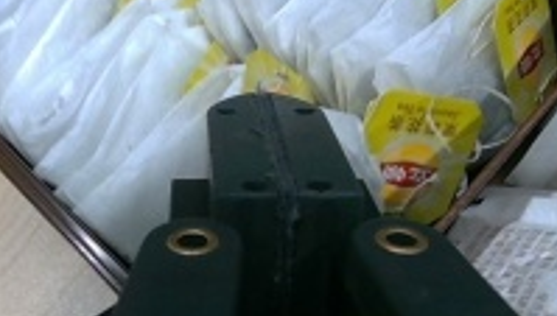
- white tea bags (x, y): (186, 37)
